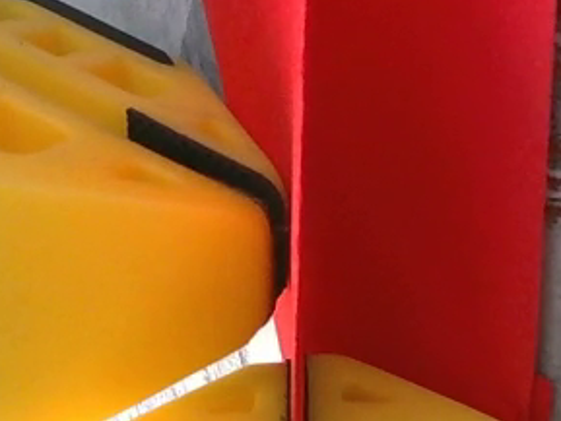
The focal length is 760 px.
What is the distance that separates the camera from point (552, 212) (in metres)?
0.077

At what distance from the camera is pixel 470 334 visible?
0.084 m

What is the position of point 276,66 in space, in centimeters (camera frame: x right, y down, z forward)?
(-0.1, -1.9, 10.1)

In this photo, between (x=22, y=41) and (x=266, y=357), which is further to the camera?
(x=266, y=357)

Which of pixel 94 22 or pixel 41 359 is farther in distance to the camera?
pixel 94 22

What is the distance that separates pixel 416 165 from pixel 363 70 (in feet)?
0.044

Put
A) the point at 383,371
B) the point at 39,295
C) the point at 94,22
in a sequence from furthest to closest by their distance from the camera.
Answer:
the point at 94,22 > the point at 383,371 > the point at 39,295

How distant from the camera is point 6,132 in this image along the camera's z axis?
0.080 metres

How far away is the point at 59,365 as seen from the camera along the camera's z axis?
0.074 m

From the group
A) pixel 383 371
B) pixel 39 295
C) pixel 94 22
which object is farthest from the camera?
pixel 94 22

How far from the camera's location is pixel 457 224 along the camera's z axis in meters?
0.084

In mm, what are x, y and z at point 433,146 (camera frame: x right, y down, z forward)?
(17, -7, 85)

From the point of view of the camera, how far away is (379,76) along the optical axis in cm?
8.9

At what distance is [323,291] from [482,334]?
23 millimetres

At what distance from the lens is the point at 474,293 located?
8.3 centimetres

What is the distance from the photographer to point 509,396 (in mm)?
82

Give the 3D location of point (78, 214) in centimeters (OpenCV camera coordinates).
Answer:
(-1.8, 0.0, 6.9)

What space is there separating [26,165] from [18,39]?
3.6 cm

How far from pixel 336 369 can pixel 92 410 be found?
0.027m

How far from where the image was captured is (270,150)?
0.101 meters

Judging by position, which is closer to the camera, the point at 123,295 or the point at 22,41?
the point at 123,295

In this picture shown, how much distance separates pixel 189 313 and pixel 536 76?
42 millimetres

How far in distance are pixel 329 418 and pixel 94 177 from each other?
0.033 meters
